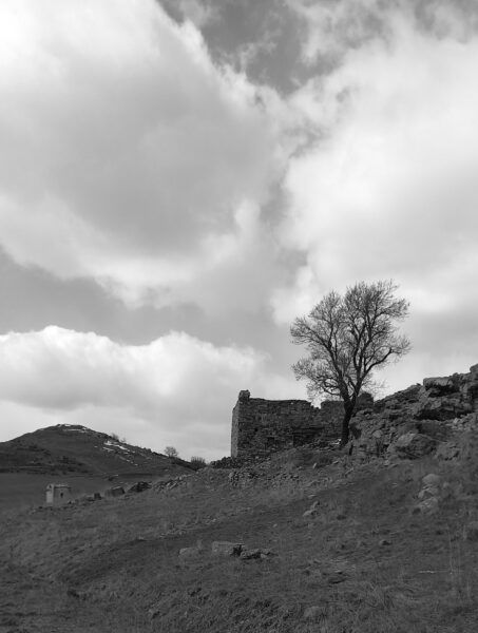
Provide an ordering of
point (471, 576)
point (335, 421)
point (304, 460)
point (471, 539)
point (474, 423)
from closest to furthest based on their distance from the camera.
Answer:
point (471, 576) < point (471, 539) < point (474, 423) < point (304, 460) < point (335, 421)

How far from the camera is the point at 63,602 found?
37.7 ft

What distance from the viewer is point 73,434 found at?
6347cm

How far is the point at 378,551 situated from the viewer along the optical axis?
10.6m

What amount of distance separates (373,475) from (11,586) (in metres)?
9.87

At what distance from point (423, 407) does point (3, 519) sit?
1682 centimetres

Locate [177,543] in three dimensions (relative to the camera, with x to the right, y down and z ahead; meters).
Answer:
(-1.48, 5.52, 13.88)

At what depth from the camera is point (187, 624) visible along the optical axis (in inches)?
354

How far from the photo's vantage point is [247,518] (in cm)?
1573

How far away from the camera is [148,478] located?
113 feet

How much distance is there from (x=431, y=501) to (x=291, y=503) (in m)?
4.93

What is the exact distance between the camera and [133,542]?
1491 cm

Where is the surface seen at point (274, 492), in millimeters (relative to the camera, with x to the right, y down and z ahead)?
(1171, 5734, 18672)

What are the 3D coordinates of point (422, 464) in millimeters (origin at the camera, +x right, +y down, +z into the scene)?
(4929, 3980, 15359)

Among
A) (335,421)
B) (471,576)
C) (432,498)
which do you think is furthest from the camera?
(335,421)

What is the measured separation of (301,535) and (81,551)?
21.1 feet

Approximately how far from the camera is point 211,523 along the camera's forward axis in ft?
53.5

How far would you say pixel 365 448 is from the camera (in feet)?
66.3

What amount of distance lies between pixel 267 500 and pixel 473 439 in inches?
251

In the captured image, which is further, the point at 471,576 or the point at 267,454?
the point at 267,454

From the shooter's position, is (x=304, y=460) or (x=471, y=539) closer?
(x=471, y=539)

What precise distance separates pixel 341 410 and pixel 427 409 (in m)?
13.1

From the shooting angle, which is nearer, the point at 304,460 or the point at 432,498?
the point at 432,498
